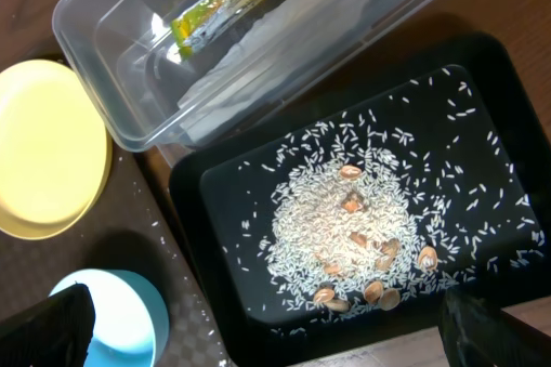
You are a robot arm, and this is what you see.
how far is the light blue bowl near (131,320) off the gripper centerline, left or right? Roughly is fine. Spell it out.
left one hundred thirty-one millimetres
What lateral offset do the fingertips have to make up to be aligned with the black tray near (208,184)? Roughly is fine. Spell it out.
left fifty-two millimetres
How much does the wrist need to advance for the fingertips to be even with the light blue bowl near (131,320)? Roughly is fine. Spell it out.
one hundred eighty-eight millimetres
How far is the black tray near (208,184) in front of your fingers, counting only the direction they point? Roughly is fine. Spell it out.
two hundred twenty-eight millimetres
